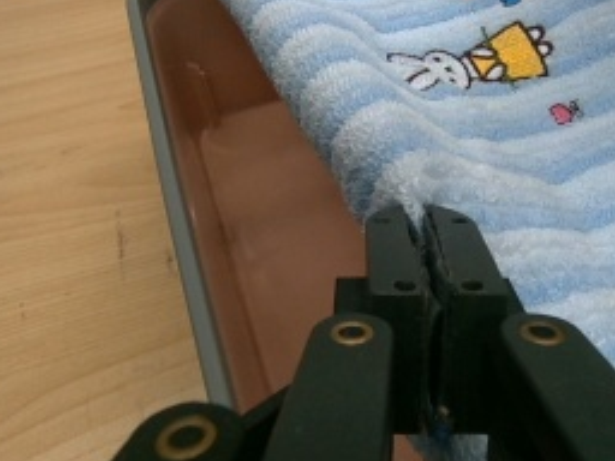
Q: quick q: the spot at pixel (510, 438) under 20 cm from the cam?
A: Yes
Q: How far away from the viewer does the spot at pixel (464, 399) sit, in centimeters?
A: 7.9 cm
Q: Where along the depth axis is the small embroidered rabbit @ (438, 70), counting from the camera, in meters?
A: 0.174 m
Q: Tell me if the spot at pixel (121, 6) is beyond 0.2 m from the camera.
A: Yes
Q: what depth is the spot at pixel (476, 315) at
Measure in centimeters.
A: 7.7 cm
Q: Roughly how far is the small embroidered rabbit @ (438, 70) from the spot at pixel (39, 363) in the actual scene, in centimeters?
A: 19.5 cm
